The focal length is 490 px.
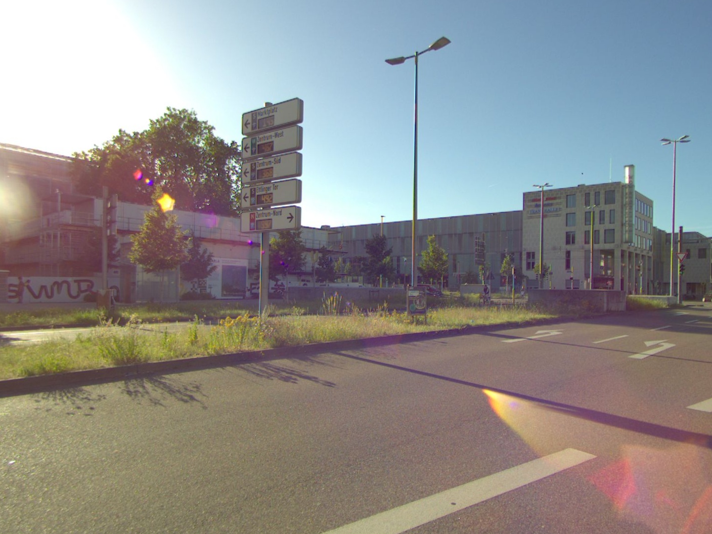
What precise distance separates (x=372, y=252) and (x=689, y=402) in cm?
3214

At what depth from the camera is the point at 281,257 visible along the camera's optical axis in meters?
31.1

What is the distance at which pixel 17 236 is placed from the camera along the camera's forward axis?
56.7 meters

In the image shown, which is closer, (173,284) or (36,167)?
(173,284)

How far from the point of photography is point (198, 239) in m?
45.3

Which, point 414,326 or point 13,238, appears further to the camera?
point 13,238

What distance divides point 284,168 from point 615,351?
7970mm

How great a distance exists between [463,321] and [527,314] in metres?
4.69

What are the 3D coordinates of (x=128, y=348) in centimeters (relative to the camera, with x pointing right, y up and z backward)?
(-355, -122, -729)

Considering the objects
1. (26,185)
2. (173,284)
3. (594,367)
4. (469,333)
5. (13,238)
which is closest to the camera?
(594,367)

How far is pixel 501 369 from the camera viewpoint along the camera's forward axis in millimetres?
8069

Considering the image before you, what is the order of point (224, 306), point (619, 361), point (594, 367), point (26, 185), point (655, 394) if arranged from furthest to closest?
point (26, 185)
point (224, 306)
point (619, 361)
point (594, 367)
point (655, 394)

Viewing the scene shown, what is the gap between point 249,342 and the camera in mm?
9058

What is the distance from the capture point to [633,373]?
8278mm

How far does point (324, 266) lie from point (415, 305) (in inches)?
1672

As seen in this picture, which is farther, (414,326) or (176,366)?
(414,326)

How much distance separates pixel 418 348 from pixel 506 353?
172cm

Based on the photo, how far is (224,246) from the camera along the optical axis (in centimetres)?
5141

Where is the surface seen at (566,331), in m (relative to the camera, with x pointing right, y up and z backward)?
(5.93, -1.77, -14.24)

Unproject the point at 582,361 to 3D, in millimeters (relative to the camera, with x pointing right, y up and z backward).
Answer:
(4094, -1652, -9171)

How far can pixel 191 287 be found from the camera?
46.4 m

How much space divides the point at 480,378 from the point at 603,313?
17562 mm

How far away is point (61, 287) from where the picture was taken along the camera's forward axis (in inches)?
1507
